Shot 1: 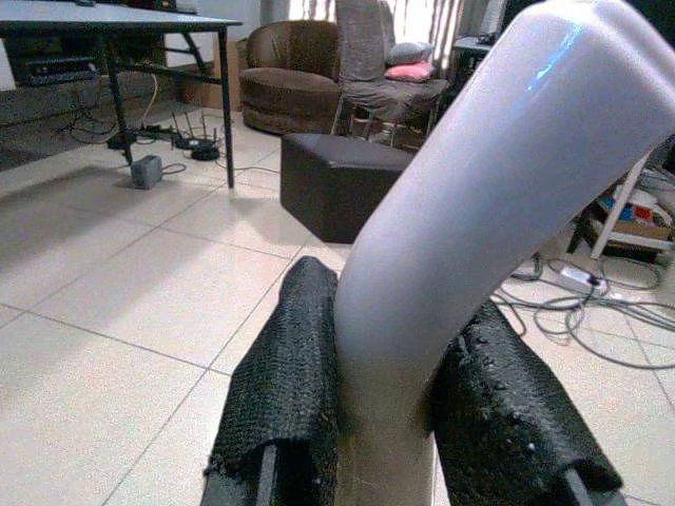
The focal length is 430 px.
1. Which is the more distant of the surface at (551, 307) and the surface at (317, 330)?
The surface at (551, 307) is farther.
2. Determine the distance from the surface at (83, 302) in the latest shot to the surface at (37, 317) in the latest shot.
approx 9.9 centimeters
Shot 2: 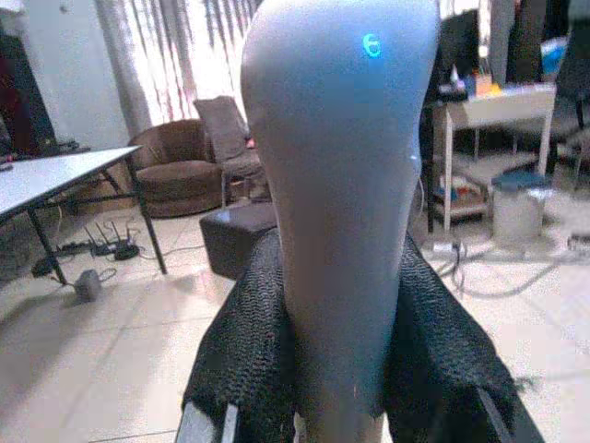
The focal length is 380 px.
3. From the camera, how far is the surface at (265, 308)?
Somewhere near 6.4 centimeters.
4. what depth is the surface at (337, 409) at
That's 6.7 centimeters.
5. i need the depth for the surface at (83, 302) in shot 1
About 106.7 centimeters from the camera.
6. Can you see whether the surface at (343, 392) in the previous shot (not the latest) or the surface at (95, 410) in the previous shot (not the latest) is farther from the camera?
Probably the surface at (95, 410) in the previous shot (not the latest).
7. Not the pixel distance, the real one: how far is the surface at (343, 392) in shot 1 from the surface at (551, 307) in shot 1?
About 129.4 centimeters apart.
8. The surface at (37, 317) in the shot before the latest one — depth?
The camera is 100.5 centimeters from the surface at (37, 317) in the shot before the latest one.
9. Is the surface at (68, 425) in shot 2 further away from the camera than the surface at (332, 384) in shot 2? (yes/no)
Yes.
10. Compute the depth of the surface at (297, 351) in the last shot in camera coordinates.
6.3 centimeters, roughly.
